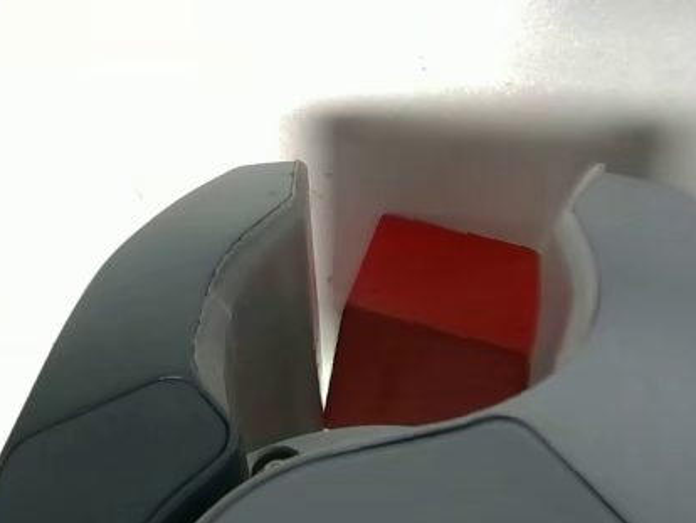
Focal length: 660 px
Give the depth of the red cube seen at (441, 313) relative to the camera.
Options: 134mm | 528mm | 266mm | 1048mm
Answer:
134mm
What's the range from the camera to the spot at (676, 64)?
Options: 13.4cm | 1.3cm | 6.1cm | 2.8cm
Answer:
13.4cm
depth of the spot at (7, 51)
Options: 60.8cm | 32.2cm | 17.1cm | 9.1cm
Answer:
17.1cm
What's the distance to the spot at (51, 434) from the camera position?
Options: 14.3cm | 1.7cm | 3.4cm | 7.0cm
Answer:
7.0cm
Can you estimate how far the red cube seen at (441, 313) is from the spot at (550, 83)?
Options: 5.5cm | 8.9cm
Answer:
5.5cm
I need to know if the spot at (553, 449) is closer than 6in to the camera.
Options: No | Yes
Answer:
Yes
